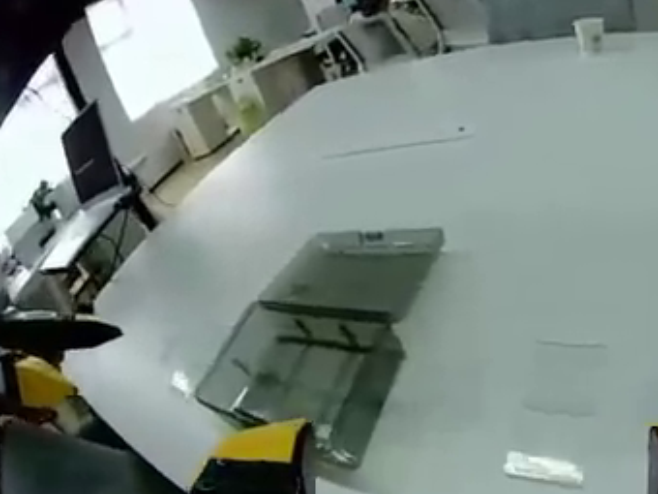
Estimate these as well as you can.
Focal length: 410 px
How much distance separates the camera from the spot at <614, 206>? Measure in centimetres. Around 32.9 cm.
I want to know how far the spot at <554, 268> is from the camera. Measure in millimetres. Around 311 mm.
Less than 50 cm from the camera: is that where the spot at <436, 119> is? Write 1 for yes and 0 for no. 0
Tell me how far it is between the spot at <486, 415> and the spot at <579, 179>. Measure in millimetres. Around 295 mm.
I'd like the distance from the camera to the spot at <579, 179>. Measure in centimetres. Around 38.5 cm.
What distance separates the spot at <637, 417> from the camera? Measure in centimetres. Around 18.4 cm.
